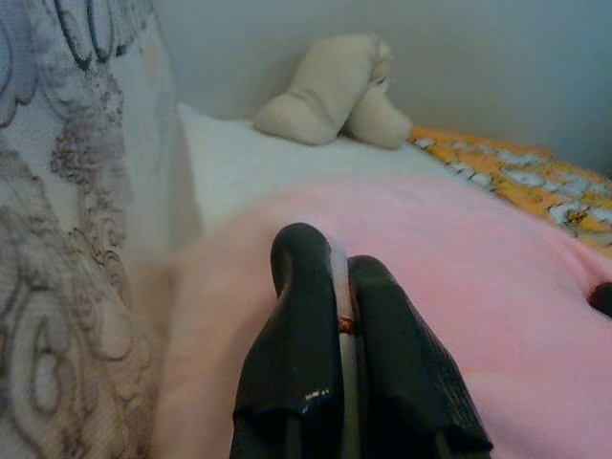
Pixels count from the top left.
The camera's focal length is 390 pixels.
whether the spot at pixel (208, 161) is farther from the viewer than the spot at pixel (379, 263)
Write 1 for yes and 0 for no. 1
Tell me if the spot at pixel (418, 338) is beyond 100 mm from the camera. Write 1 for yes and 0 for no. 0
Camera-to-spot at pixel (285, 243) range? roughly 96 mm
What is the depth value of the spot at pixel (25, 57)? roughly 166 mm
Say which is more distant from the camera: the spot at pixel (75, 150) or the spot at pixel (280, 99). the spot at pixel (280, 99)
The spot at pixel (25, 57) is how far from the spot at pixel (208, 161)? roughly 659 mm
